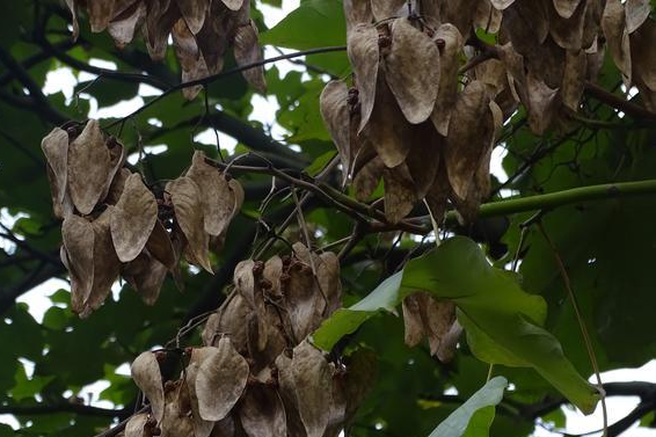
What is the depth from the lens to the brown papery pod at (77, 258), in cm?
155.7
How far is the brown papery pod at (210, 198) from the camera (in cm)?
161.3
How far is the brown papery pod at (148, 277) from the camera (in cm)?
160.0
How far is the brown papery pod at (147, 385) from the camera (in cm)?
153.6
